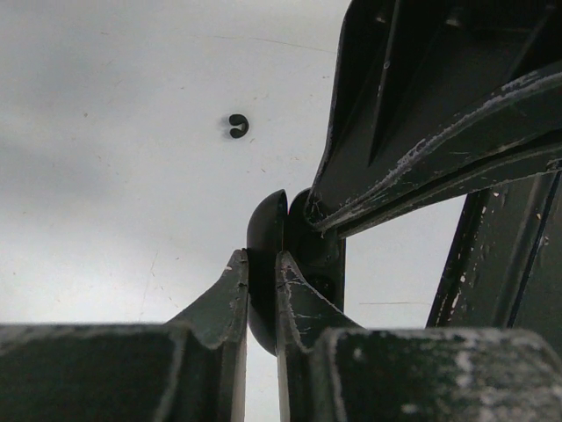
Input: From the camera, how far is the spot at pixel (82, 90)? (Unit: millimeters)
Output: Looks like 463 mm.
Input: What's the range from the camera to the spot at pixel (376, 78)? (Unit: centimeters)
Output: Depth: 12.0 cm.
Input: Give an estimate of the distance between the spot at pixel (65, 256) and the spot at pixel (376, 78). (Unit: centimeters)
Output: I'd say 45.3 cm.
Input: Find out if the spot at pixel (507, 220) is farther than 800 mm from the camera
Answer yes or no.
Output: No.
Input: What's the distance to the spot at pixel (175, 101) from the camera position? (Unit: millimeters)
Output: 449 mm.
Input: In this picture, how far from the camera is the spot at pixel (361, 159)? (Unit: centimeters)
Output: Approximately 12.1 cm.
